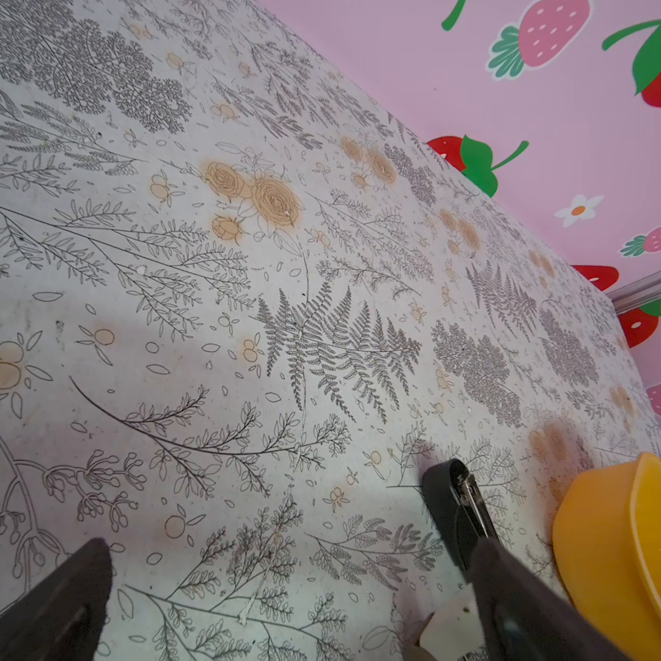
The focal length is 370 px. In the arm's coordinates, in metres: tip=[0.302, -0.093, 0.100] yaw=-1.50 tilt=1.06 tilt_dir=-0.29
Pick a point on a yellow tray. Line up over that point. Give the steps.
Yellow tray: pixel (610, 542)
Spot straight below the gripper: (179, 560)
Gap right in the picture ≈ 0.311 m
Gap up in the picture ≈ 0.007 m
Picture right, in the arm's axes = (cos(yaw), sin(yaw)) = (cos(-1.50), sin(-1.50)) = (0.071, -0.997)
Picture up, in the arm's axes = (-sin(yaw), cos(yaw)) = (0.997, 0.071)
Move = gap right · picture right + gap up · picture up = 0.311 · (0.071, -0.997) + 0.007 · (0.997, 0.071) = (0.029, -0.310) m
New position = tip + move = (0.302, -0.093) + (0.029, -0.310) = (0.331, -0.403) m
Length of the move = √(0.029² + (-0.310)²) = 0.311 m
Lined up to begin with (within 0.02 m)? 0.311 ≥ 0.02, so no
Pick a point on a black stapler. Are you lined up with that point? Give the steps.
Black stapler: pixel (450, 504)
Spot straight below the gripper: (179, 560)
Gap right in the picture ≈ 0.168 m
Gap up in the picture ≈ 0.028 m
Picture right, in the arm's axes = (cos(yaw), sin(yaw)) = (cos(-1.50), sin(-1.50)) = (0.071, -0.997)
Picture up, in the arm's axes = (-sin(yaw), cos(yaw)) = (0.997, 0.071)
Move = gap right · picture right + gap up · picture up = 0.168 · (0.071, -0.997) + 0.028 · (0.997, 0.071) = (0.040, -0.166) m
New position = tip + move = (0.302, -0.093) + (0.040, -0.166) = (0.342, -0.259) m
Length of the move = √(0.040² + (-0.166)²) = 0.171 m
Lined up (within 0.02 m)? 0.171 ≥ 0.02, so no
